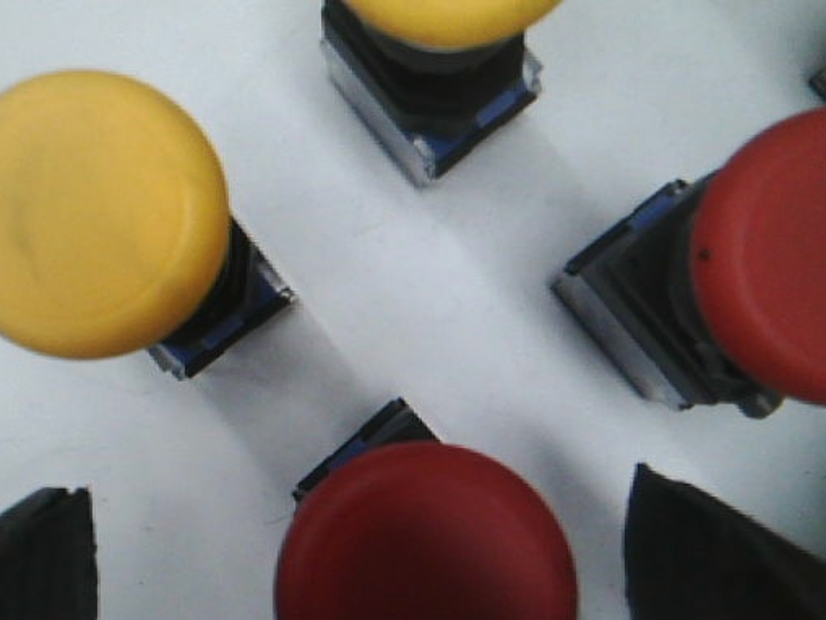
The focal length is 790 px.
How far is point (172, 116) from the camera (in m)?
0.103
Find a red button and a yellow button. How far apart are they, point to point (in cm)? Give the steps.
Red button: pixel (427, 591), depth ≈ 9.8 cm
Yellow button: pixel (85, 218), depth ≈ 10.1 cm
Difference in the image plane ≈ 6.3 cm
Depth difference = 10.1 − 9.8 = 0.3 cm
Straight-line distance = √(difference in the image plane² + depth difference²) = √(6.3² + 0.3²) = 6.3 cm
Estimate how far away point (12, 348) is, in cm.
17.5
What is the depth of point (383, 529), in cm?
9.9
